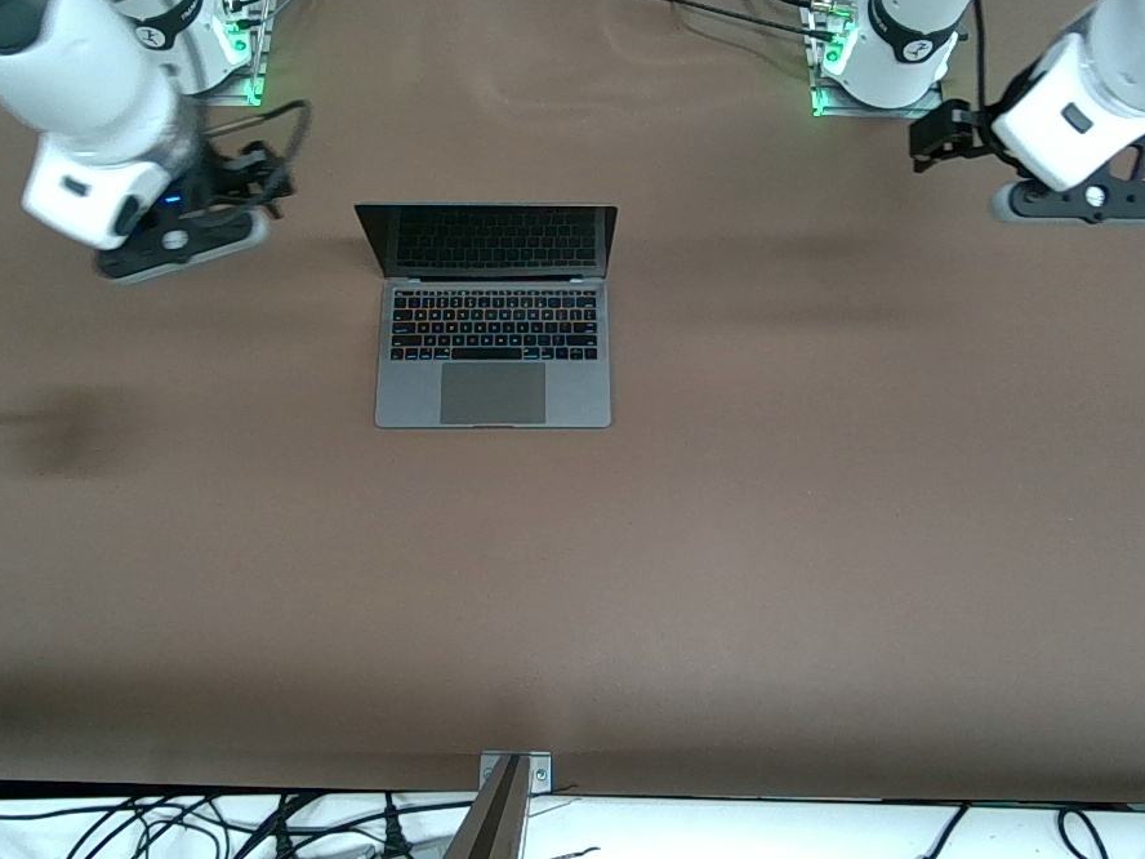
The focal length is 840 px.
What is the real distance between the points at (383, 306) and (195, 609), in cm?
44.8
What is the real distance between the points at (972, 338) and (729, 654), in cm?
54.1
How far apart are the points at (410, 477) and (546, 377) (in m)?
0.218
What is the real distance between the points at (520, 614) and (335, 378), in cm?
38.9
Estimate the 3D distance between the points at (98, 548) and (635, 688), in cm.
67.8
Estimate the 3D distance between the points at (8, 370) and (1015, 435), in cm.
132.7
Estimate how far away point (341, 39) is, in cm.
128.4
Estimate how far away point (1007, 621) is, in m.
1.016
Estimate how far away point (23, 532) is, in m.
1.047
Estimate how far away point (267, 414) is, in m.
1.098
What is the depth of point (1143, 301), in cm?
114.9
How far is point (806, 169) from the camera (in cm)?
121.2
